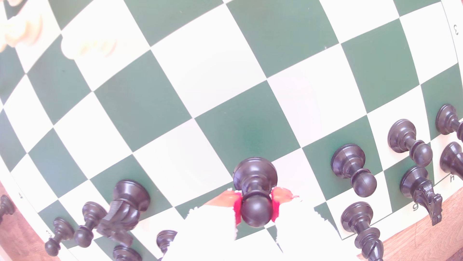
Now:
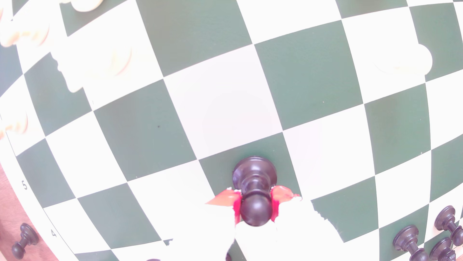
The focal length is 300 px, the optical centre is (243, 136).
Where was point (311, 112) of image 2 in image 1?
[177, 27]
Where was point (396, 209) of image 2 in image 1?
[317, 122]
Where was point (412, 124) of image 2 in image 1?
[300, 20]
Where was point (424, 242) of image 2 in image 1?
[383, 170]
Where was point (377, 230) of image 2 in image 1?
[301, 150]
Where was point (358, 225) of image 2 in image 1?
[272, 143]
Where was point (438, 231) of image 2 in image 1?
[399, 154]
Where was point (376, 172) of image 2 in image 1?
[270, 77]
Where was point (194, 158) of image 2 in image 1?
[94, 91]
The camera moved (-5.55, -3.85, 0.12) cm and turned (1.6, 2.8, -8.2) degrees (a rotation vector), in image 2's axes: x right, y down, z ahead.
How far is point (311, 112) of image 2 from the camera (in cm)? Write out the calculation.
Match in image 1: (177, 27)
Lens distortion: too large to triangulate
Depth: about 11.9 cm
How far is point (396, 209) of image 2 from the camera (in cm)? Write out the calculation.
Match in image 1: (317, 122)
Lens distortion: too large to triangulate
Depth: about 13.9 cm
